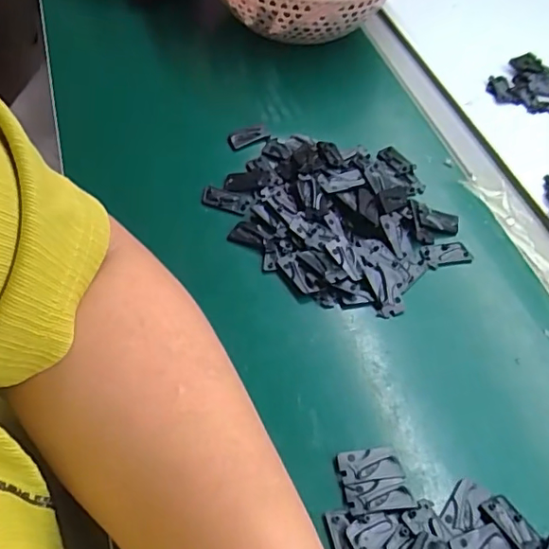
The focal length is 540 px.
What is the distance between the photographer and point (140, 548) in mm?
221

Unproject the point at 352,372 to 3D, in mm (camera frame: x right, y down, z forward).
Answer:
(46, 58, 318)

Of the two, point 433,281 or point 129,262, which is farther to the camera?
point 433,281

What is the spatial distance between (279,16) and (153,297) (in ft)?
1.005

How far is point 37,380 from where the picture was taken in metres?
0.227

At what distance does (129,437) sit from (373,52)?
424 millimetres

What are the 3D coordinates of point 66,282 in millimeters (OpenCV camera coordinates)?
(-84, 3, 218)

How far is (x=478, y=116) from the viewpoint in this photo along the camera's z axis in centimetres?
46.5

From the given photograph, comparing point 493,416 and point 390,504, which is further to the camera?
point 493,416

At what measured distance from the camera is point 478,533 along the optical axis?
0.871 ft

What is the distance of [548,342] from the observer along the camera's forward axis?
0.341 m

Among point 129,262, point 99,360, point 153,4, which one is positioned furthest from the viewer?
point 153,4

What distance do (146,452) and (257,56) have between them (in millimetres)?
457

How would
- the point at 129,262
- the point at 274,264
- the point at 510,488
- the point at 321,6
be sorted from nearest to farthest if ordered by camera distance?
the point at 129,262, the point at 510,488, the point at 274,264, the point at 321,6

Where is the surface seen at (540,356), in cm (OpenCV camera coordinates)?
(16.5, 5.1, 33.5)

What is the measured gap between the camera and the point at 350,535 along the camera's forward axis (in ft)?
0.864

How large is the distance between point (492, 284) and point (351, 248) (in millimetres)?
99

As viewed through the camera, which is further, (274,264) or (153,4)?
(153,4)

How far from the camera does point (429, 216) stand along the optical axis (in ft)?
1.250

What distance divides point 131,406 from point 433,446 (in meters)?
0.170

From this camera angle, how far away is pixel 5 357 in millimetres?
207

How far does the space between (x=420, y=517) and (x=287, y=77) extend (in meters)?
0.453

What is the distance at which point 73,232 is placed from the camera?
0.733 feet
